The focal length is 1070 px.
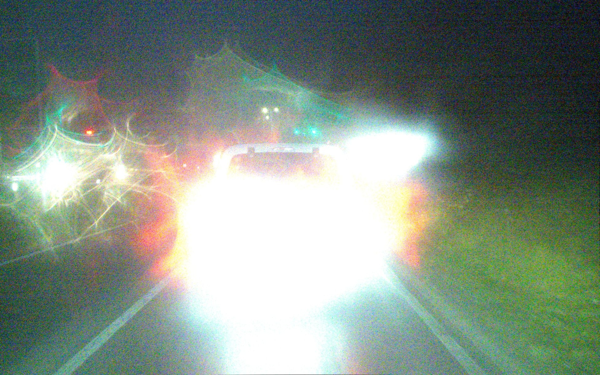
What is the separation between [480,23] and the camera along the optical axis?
40173 mm

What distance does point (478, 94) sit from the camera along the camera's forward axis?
111 feet

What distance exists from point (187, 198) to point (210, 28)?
1772mm

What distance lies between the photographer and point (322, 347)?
36.7ft

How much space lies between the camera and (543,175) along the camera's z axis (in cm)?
1995

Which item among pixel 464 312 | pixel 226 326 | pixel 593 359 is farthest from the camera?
pixel 226 326

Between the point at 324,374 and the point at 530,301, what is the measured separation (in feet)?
7.35

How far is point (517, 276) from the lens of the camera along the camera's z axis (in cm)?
1265

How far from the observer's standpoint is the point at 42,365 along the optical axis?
26.1 ft

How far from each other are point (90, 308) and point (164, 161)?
73.1 inches

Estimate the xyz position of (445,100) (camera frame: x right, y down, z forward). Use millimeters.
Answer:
(5568, -3122, 40345)

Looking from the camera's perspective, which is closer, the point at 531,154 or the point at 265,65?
the point at 265,65

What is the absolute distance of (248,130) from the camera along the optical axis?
11.2m

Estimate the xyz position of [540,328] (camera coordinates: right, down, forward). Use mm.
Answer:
(2025, 1203, 8935)

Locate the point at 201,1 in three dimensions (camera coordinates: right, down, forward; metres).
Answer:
(-0.99, -1.86, 11.00)

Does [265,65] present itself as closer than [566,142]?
Yes

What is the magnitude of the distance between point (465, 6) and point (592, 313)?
31.8 m

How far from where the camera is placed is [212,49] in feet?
36.9

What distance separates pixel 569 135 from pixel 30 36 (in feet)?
55.0

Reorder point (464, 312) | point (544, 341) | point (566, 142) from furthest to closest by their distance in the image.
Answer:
point (566, 142) → point (464, 312) → point (544, 341)

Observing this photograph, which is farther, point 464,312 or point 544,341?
point 464,312

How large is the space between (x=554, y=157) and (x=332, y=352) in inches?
443

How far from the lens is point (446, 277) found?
42.9 ft
